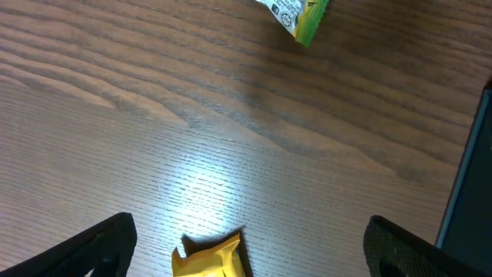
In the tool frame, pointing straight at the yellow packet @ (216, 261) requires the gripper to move down.
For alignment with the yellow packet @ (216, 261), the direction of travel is left.
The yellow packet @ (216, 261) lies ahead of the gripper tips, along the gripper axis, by 5.6 cm.
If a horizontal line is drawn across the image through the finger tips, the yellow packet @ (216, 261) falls below it.
